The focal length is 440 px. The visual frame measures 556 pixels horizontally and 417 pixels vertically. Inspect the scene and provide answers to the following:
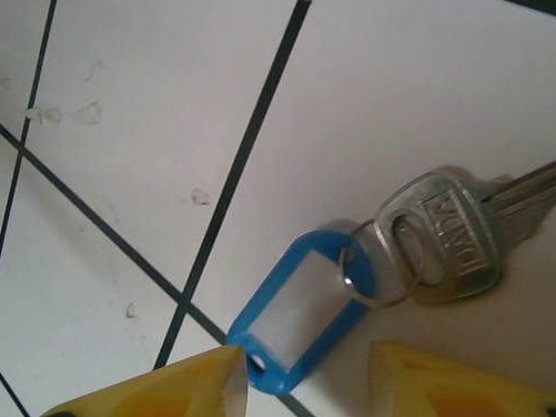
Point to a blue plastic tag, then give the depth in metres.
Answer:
[297, 313], 0.104 metres

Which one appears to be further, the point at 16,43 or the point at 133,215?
the point at 16,43

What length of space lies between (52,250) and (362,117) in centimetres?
13.0

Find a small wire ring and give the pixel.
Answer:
(370,273)

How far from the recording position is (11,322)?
7.36 inches

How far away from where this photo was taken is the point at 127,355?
144 mm

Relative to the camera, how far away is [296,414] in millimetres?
107

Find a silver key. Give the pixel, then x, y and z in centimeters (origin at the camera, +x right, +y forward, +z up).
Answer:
[442, 235], at (3.2, 8.4, -0.5)

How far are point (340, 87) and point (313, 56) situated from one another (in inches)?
0.40

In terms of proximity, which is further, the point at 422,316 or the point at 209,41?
the point at 209,41

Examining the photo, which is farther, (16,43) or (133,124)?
(16,43)

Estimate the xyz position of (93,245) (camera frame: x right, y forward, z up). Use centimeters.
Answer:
(-6.2, 15.0, -1.2)

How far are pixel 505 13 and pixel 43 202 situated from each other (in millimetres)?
160

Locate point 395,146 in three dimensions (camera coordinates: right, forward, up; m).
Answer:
(0.024, 0.088, 0.013)

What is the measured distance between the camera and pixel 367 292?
0.092 meters

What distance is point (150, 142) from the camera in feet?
0.427

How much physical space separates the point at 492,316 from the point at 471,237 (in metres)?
0.015

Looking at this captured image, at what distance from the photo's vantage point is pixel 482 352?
0.081 metres

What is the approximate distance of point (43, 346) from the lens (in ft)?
0.570

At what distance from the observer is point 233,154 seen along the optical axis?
0.113 metres
